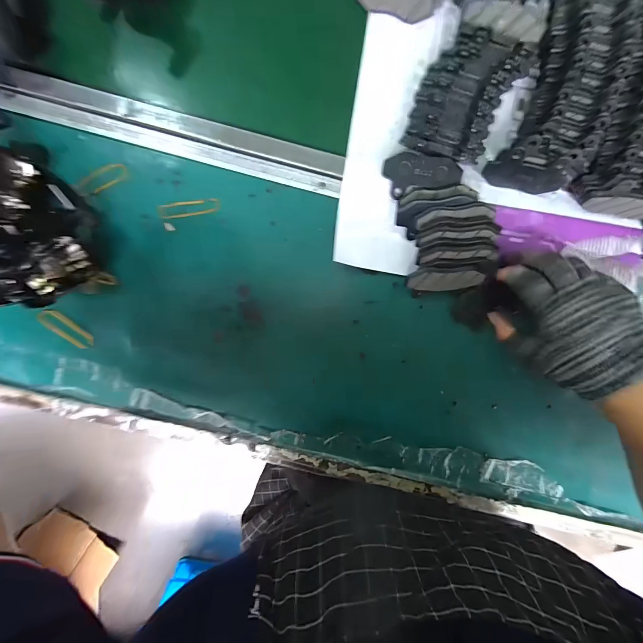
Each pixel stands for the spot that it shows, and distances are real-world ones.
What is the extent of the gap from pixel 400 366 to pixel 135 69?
0.396 metres

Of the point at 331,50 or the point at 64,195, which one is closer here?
the point at 64,195

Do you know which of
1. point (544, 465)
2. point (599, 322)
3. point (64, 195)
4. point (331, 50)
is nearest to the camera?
point (599, 322)

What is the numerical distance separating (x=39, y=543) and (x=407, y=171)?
151.9 centimetres

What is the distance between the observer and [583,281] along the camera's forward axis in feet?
0.812

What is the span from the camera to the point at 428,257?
282 mm

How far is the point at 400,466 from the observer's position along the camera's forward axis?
0.325m

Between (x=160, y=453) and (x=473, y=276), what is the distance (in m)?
1.462

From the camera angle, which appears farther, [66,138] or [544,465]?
[544,465]

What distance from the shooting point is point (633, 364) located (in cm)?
22.7

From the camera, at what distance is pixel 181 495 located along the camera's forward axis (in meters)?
1.332

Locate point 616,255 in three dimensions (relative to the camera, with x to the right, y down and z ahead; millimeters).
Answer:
(293, -66, 303)

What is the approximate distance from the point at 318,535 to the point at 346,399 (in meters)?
0.129

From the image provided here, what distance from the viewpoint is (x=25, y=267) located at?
10.47 inches

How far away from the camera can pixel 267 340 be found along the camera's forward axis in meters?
0.318

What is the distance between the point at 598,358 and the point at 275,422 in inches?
11.33

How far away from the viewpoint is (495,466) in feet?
1.084

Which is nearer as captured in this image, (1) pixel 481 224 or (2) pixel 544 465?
(1) pixel 481 224

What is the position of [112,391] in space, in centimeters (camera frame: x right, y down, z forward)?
(-21.4, 7.1, 31.2)

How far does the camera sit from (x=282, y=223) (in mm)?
304

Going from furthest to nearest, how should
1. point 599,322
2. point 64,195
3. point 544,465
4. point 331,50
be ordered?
point 544,465 → point 331,50 → point 64,195 → point 599,322

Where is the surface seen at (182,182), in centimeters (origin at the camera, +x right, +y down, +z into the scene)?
(-13.6, -13.6, 29.9)

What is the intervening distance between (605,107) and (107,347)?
0.515 metres
